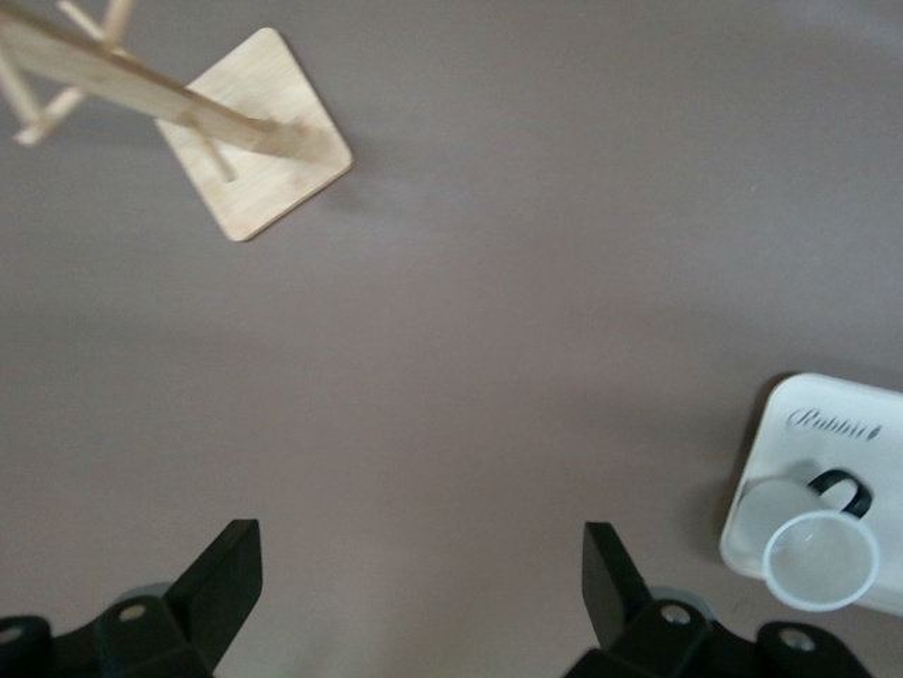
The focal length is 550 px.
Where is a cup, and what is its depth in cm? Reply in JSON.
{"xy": [813, 550], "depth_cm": 54.5}
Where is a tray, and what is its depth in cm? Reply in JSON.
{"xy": [823, 423], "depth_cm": 54.7}
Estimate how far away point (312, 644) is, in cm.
66.4
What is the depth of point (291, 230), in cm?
58.7
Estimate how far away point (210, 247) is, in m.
0.60
